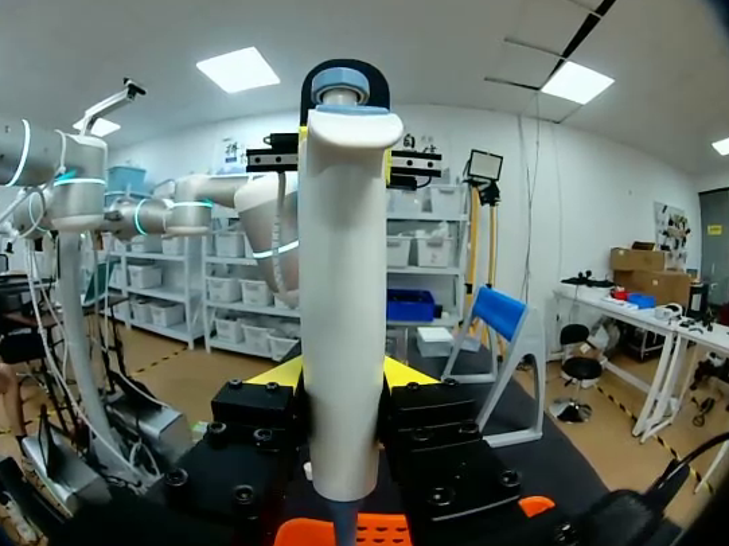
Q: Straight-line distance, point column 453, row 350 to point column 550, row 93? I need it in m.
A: 2.724 meters
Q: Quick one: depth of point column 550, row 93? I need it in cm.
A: 187.4 centimeters
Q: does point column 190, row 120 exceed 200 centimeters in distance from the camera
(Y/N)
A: Y
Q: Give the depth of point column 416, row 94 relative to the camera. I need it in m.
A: 2.389 meters
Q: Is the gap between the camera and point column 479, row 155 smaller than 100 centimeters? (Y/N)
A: N
